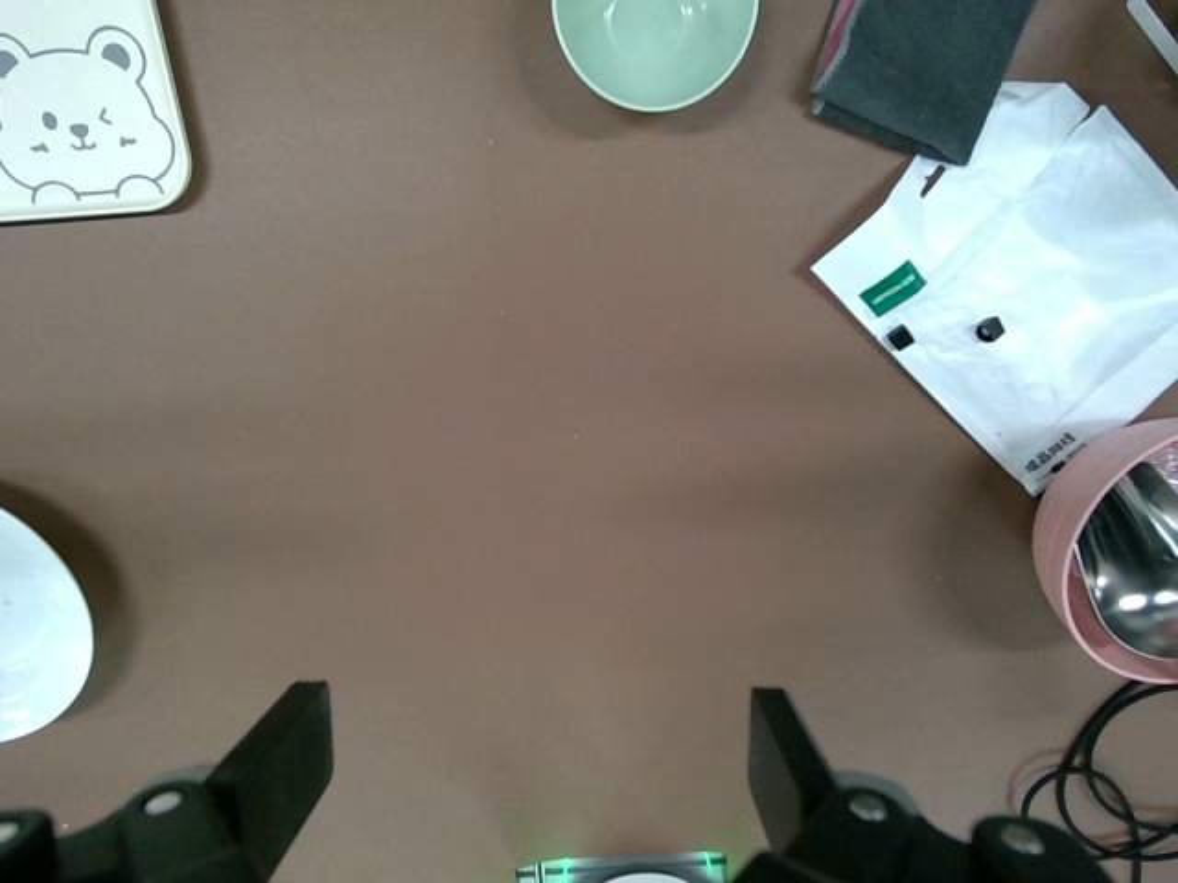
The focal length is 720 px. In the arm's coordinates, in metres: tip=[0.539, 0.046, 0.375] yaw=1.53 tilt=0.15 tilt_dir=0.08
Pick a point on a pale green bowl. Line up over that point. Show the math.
Pale green bowl: at (652, 56)
Going straight down, the gripper lands at: (563, 391)
Error right in the image ≈ 0.062 m
Error up in the image ≈ 0.222 m
Image right, in the arm's axes = (cos(yaw), sin(yaw)) = (cos(1.53), sin(1.53)) = (0.041, 0.999)
Image up, in the arm's axes = (-sin(yaw), cos(yaw)) = (-0.999, 0.041)
Move = error right * image right + error up * image up = 0.062 * (0.041, 0.999) + 0.222 * (-0.999, 0.041) = (-0.219, 0.071) m
Goal = tip + move = (0.539, 0.046) + (-0.219, 0.071) = (0.320, 0.117) m
Distance to move = sqrt((-0.219)^2 + 0.071^2) = 0.230 m
Lined up to begin with (within 0.02 m)? 0.230 >= 0.02, so no
